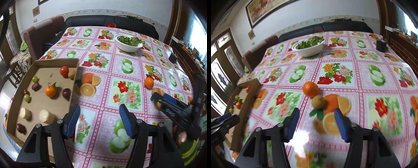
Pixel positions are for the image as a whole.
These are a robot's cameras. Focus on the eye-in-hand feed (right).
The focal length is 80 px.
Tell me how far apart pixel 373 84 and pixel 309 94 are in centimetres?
15.9

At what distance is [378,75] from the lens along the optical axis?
0.173 meters

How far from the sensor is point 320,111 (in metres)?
0.155

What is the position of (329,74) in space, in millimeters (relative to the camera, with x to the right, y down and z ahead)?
(36, -40, 221)

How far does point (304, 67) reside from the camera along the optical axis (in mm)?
272

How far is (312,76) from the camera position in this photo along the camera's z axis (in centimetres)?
23.1

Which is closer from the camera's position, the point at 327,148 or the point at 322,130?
the point at 327,148

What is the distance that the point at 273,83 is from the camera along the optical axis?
26.0 cm

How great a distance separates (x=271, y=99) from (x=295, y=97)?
85 millimetres

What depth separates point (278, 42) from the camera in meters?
1.358

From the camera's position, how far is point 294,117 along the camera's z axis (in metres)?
0.096

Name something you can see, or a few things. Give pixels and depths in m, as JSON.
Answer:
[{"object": "small round yellow-brown fruit", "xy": [318, 101], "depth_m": 0.148}, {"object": "glossy orange", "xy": [310, 89], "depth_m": 0.164}]

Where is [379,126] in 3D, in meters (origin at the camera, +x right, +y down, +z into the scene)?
(0.118, 0.069, 0.101)

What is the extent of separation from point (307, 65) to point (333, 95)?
0.516 ft

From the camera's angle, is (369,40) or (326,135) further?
(369,40)

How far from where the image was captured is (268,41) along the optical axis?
1224mm

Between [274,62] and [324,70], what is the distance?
315 mm

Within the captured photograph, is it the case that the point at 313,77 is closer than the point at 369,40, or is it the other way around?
the point at 313,77
